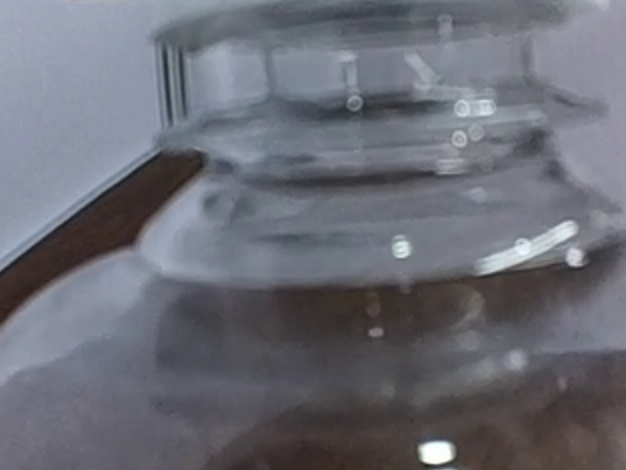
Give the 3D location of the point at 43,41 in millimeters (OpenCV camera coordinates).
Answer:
(-290, -201, 659)

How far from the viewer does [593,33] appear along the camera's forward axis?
24.02 inches

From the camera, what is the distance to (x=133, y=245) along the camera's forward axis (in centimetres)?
67.2

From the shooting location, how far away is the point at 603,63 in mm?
621

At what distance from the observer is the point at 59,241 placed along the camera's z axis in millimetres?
684

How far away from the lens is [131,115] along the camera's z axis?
82.6 cm

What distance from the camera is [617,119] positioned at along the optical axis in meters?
0.644

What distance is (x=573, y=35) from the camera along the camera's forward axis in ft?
2.034

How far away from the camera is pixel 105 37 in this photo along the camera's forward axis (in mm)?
743

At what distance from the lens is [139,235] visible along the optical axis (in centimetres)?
68.6
